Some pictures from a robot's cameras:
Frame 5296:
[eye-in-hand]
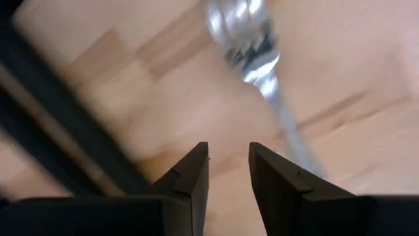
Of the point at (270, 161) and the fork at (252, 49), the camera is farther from the fork at (252, 49).
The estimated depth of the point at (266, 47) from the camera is 5.3 in.
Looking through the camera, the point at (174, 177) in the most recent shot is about 2.7 in away.
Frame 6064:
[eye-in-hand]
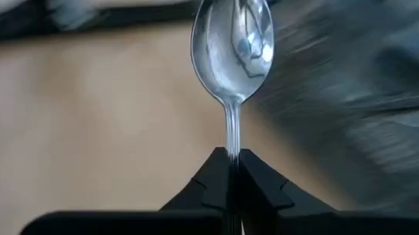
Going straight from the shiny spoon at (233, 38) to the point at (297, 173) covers 12.0 in.
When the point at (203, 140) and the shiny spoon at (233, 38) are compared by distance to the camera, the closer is the shiny spoon at (233, 38).
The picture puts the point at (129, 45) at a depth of 18.3 in.
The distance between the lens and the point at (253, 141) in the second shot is 15.1 in.
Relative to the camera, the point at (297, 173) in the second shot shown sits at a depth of 14.3 in.
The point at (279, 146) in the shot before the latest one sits 6.4 in from the camera.
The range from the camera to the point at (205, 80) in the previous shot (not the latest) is 5.9 in.
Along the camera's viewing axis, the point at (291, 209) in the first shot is 2.5 in out.
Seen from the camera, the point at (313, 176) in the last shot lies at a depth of 14.4 in.
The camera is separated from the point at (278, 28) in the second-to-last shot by 5.1 in.
